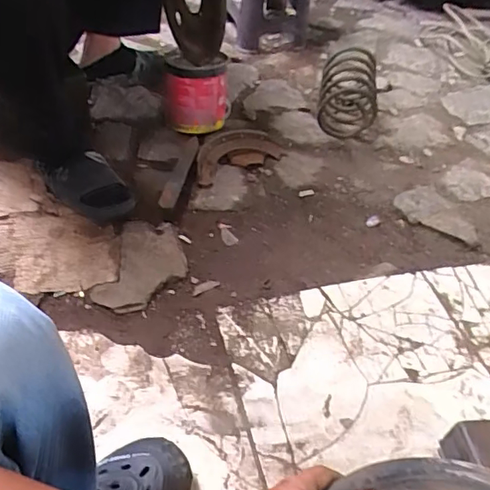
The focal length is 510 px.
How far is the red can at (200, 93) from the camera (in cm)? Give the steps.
Edges: (179, 51), (179, 132)
True size across the line of sight: about 19.5 cm
Apparent size = 132 - 51 = 81 px
Distance = focal length * true size / apparent size = 510 * 19.5 / 81 = 122.8 cm
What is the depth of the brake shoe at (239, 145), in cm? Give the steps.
Edges: (196, 181), (283, 148)
True size across the line of sight: about 21.8 cm
Apparent size = sqrt((283 - 196)^2 + (181 - 148)^2) = 93 px
Distance = focal length * true size / apparent size = 510 * 21.8 / 93 = 119.5 cm
